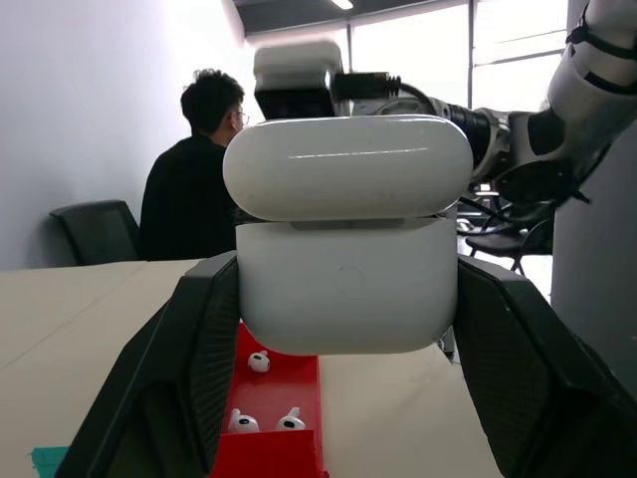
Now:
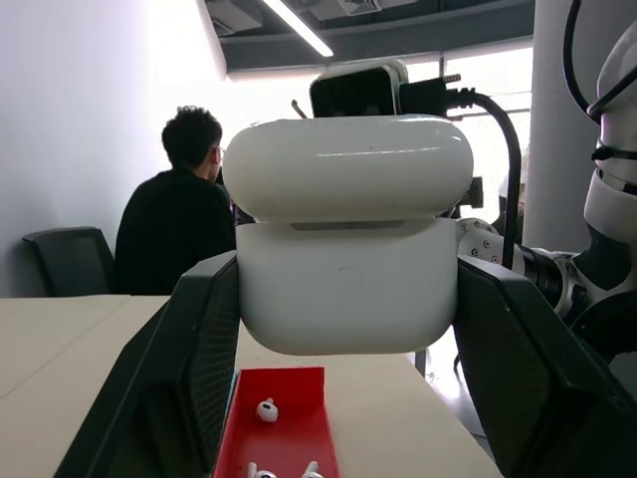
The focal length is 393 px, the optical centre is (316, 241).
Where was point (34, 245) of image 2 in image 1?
[61, 220]
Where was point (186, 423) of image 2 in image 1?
on the gripper
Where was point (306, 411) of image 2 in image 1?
[298, 362]
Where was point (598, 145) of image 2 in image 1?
moved
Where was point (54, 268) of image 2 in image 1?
[82, 239]
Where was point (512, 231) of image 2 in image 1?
moved
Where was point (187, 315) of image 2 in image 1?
on the gripper
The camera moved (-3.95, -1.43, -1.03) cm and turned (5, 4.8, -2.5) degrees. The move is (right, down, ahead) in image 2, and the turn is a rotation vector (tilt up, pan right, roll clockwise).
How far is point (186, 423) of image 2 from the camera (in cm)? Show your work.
In image 1: it moves with the camera, so can't triangulate
Depth ≈ 6.2 cm
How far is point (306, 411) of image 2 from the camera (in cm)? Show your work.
In image 1: (298, 362)
Lens distortion: small
Corrected for the turn = (298, 362) rotated by (-5, -4.8, 2.5) degrees = (257, 400)
Parallax in x = 257 - 306 = -49 px
Pixels from centre = 257 - 316 = -59 px
Depth = (focal length · move right - pixels from centre · move ahead) / parallax = (393 · (-3.95) - (-59) · (-1.03)) / (-49) = (-1552.35 - 60.77) / (-49) = -1613.12 / (-49) = 32.9 cm
